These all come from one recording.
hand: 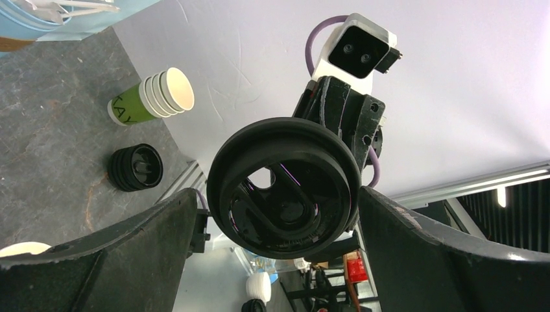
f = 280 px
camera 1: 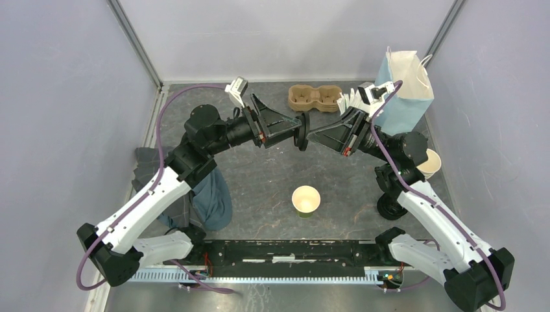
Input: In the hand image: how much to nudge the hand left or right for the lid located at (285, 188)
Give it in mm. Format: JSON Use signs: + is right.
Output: {"right_mm": 5}
